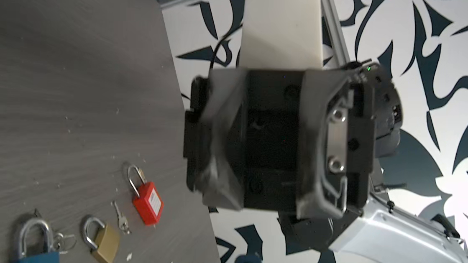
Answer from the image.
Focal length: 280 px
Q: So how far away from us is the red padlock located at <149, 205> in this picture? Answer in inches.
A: 15.9 inches
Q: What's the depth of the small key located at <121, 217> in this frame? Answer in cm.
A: 36.3 centimeters
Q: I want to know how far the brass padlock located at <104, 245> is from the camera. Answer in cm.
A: 30.8 centimeters
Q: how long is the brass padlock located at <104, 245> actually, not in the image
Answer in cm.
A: 4.6 centimeters
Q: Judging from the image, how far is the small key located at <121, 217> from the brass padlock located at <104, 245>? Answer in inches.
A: 2.2 inches
